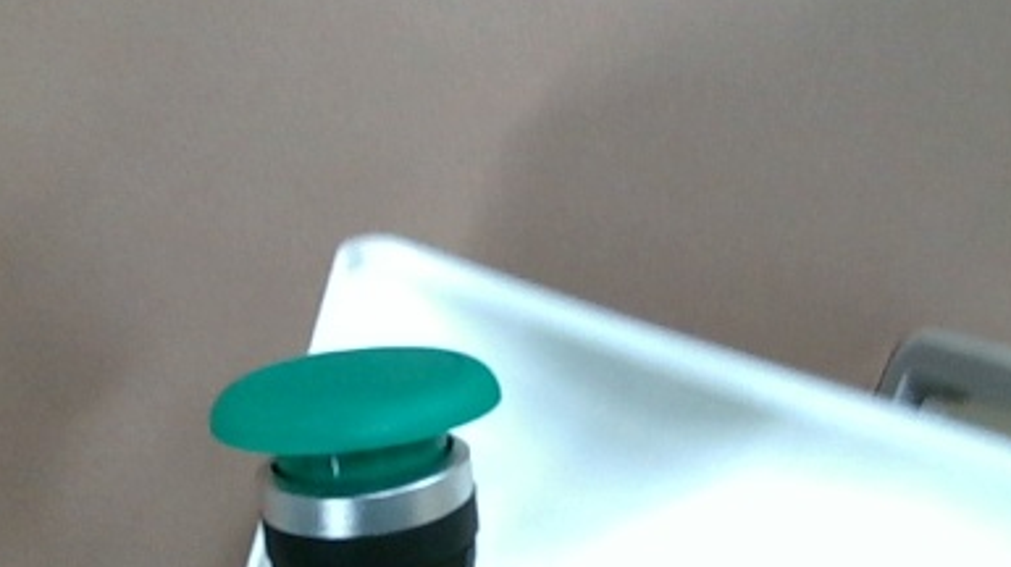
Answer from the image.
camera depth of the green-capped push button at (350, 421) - 13.2 cm
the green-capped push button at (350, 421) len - 3.7 cm
